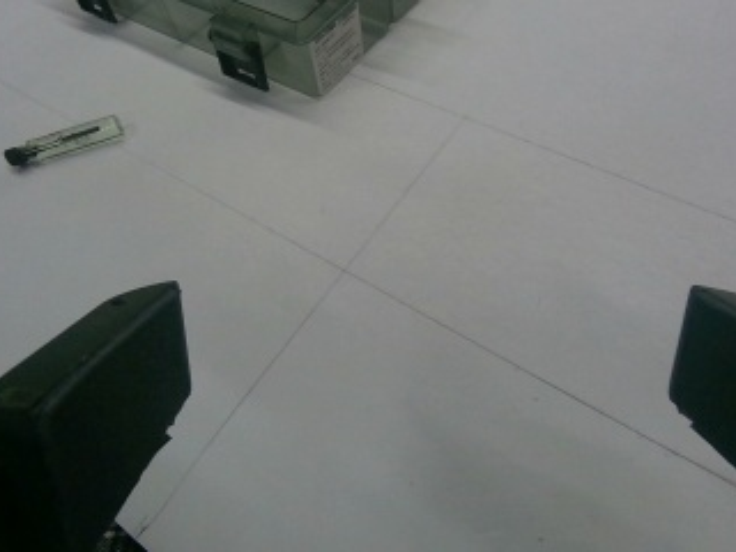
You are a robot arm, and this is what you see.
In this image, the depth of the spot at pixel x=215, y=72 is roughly 25.8 centimetres.
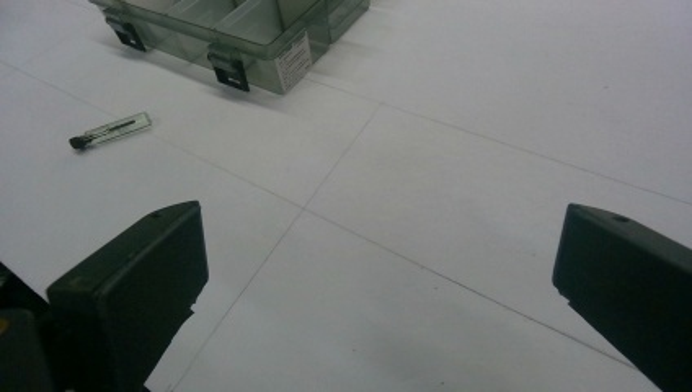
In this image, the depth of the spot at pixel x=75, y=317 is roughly 5.5 centimetres.
